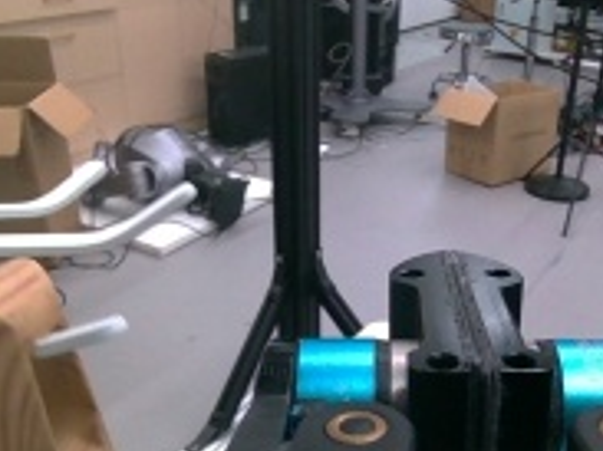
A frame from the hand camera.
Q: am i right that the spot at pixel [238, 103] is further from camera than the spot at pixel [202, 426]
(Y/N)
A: Y
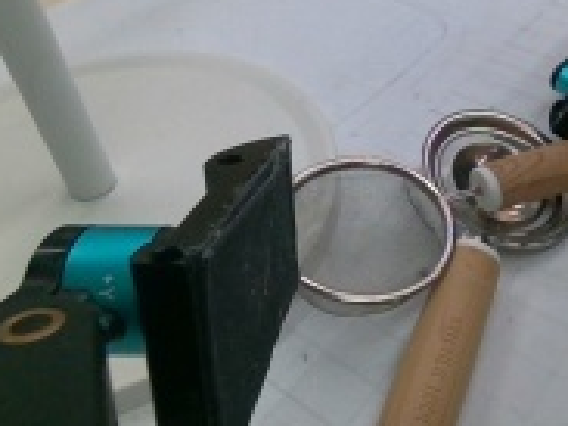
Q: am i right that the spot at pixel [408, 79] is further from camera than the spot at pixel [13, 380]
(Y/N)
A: Y
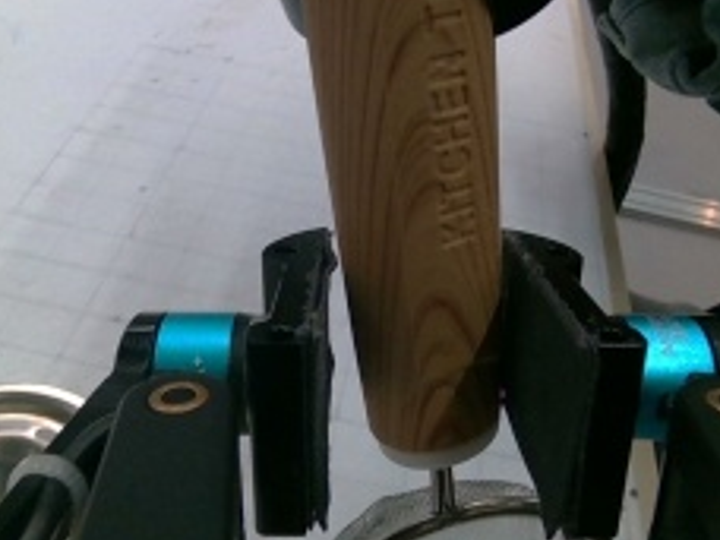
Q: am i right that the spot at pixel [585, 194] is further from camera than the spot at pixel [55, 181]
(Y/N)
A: Y
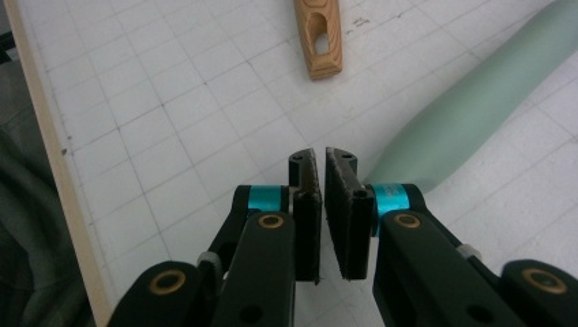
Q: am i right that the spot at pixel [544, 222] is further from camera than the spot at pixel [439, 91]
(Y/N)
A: N
